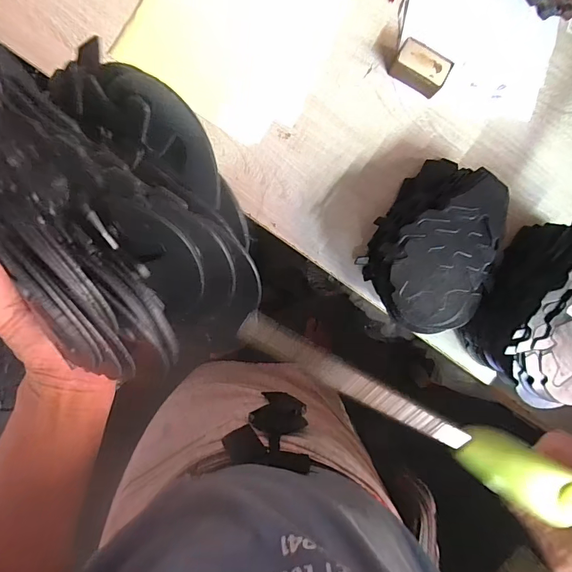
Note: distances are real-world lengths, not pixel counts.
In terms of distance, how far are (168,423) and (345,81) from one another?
0.496 m

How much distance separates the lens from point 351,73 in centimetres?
51.6

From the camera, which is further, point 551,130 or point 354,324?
point 354,324

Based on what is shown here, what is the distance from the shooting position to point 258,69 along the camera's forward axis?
0.520 m

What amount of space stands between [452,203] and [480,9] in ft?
0.968

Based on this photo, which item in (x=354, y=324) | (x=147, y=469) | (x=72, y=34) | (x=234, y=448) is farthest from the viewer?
(x=354, y=324)

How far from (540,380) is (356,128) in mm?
364

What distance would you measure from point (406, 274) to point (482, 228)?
0.094m

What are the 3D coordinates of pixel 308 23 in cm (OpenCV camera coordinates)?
(3.0, -34.3, 51.6)

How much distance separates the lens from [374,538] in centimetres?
27.9

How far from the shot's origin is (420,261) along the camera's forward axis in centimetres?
42.6

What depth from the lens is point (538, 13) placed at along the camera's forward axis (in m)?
0.519

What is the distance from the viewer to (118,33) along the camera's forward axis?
486mm

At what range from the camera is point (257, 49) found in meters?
0.522

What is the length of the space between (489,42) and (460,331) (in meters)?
0.380

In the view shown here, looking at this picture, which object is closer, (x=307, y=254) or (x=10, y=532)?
(x=10, y=532)

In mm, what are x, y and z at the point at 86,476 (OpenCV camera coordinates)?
(-147, 141, 291)

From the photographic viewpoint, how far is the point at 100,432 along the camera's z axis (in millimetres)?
296

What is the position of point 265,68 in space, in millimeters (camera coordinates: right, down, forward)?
(-27, -286, 519)

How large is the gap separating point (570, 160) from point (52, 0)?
69.8cm

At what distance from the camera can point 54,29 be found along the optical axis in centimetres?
48.6

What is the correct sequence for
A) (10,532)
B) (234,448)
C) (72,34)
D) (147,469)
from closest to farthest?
(10,532) < (234,448) < (147,469) < (72,34)
